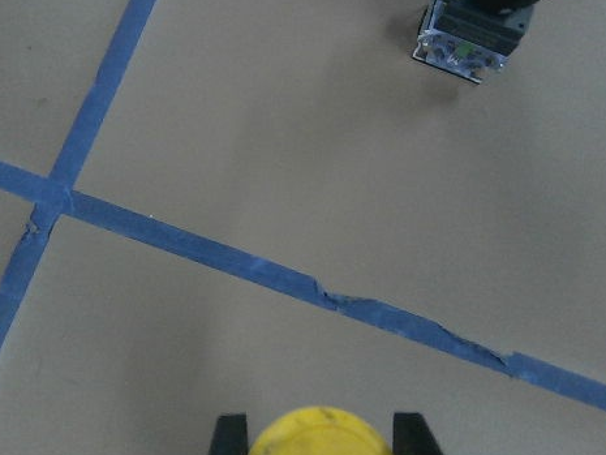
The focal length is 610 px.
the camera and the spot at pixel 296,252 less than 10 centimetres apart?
no
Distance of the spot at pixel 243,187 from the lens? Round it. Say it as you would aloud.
twenty-four centimetres
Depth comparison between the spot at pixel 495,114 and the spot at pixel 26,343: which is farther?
the spot at pixel 495,114
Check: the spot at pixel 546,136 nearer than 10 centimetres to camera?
no
